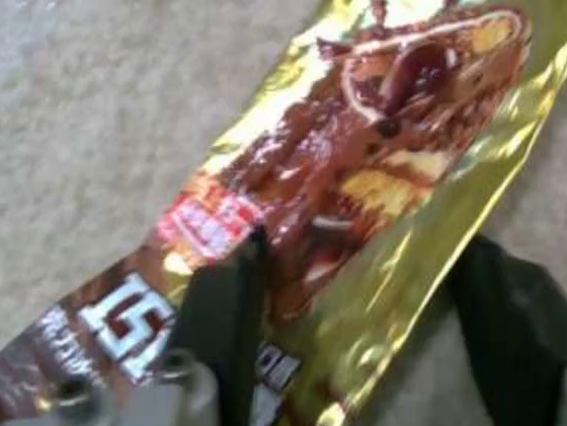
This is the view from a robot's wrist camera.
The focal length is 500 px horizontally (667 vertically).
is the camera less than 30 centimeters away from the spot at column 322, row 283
yes
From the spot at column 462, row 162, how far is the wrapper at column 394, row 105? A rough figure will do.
2 centimeters
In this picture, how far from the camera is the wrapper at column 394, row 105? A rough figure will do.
14 centimeters
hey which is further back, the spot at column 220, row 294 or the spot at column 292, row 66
the spot at column 292, row 66
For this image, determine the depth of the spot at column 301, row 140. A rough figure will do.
14 centimeters
